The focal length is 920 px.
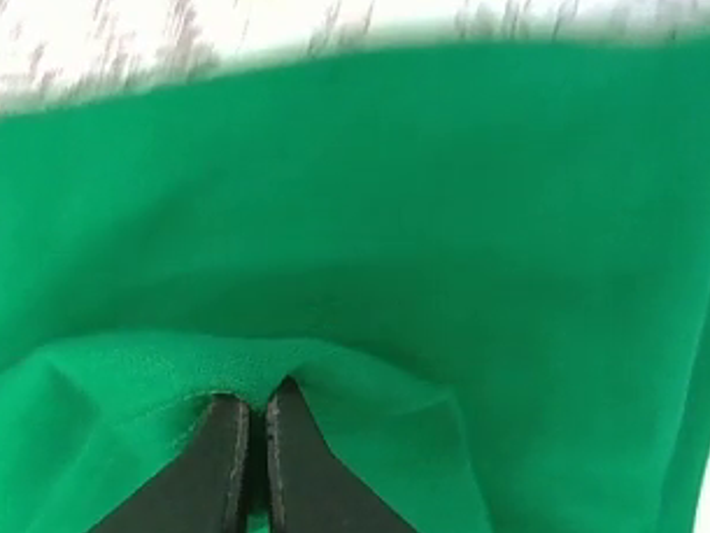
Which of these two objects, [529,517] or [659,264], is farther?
[529,517]

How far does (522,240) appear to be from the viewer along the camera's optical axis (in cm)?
17.4

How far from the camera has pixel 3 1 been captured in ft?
0.615

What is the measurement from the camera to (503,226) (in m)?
0.174

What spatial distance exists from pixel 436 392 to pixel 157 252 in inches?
2.54

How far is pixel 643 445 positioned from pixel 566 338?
2.7cm

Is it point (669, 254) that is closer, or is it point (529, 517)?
point (669, 254)

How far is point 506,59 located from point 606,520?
0.094m

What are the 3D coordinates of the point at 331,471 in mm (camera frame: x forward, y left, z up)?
(103, 3, -23)

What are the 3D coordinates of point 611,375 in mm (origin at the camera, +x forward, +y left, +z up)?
(180, -49, -21)

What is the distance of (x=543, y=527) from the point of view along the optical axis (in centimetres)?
19.2

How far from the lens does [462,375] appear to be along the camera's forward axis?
0.605 feet

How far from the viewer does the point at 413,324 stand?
18.3 cm

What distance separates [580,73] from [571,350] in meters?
0.052

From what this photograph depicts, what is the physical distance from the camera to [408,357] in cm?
18.5

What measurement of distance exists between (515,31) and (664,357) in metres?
0.067

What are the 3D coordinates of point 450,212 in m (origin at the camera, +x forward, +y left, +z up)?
(0.175, -0.018, 0.010)

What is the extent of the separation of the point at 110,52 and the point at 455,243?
0.081 metres

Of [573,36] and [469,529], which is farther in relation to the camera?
[469,529]

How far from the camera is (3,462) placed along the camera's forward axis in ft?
0.686

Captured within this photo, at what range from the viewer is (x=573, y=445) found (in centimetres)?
18.5
